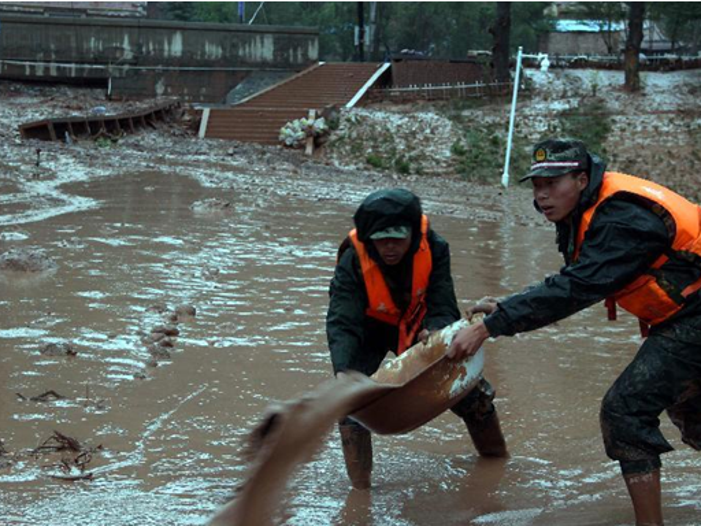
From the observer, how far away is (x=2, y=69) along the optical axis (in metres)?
36.4

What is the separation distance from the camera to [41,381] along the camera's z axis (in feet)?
22.2

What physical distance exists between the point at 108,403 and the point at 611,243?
332 cm

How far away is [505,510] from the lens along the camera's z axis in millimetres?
4967

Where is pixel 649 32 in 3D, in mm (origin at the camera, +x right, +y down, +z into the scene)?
(15200, -11723, 58320)

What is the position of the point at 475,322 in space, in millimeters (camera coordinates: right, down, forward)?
(503, 239, 4618)

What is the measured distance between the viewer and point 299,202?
17.0 meters

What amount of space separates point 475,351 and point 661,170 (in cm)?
2374

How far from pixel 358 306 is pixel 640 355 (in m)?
1.24

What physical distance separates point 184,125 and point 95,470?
87.6ft

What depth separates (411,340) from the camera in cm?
520

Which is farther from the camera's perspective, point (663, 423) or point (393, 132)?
point (393, 132)

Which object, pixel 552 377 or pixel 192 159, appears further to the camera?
pixel 192 159

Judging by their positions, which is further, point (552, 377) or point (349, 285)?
point (552, 377)

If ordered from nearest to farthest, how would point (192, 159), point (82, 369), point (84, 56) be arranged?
point (82, 369)
point (192, 159)
point (84, 56)

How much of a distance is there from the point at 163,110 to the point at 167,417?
87.0 feet

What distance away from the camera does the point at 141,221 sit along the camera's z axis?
1384cm

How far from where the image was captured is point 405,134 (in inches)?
1156

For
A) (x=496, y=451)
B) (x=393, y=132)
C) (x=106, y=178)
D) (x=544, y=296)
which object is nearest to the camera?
(x=544, y=296)

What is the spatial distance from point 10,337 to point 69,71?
30826mm

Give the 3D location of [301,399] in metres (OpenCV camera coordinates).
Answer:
(-0.17, 0.47, 4.02)

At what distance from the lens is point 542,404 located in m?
6.83

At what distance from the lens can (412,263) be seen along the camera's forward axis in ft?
16.2
